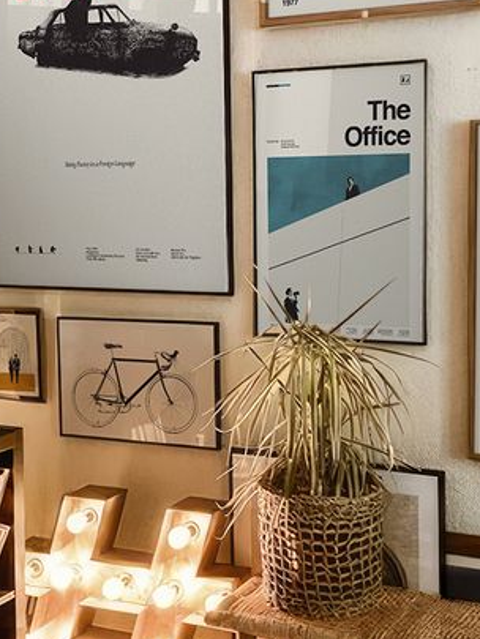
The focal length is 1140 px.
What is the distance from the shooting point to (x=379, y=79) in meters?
2.45

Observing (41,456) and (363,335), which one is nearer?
(363,335)

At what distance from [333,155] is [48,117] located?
77 centimetres

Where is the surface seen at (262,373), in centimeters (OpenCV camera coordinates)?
(5, 12, 264)

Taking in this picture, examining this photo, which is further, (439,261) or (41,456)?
(41,456)

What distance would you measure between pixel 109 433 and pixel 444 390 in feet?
2.84

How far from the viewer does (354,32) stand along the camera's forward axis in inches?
97.9

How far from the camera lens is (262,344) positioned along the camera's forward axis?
2.65 metres

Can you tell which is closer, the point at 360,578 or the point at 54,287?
the point at 360,578

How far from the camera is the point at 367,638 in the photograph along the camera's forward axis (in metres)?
2.21

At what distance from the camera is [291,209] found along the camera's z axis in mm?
2568

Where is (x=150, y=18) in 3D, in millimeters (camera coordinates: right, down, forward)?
(-212, -715, 2684)

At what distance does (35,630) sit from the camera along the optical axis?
2864mm

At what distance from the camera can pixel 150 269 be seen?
2.75 meters

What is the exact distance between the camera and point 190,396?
275 cm

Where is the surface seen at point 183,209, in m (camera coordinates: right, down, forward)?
(-0.13, -0.26, 2.70)

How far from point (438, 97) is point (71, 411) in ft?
3.96

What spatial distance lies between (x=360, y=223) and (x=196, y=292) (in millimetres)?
448

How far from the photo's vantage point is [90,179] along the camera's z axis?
2793mm

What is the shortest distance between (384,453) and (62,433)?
2.85ft

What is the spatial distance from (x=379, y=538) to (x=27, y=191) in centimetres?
125
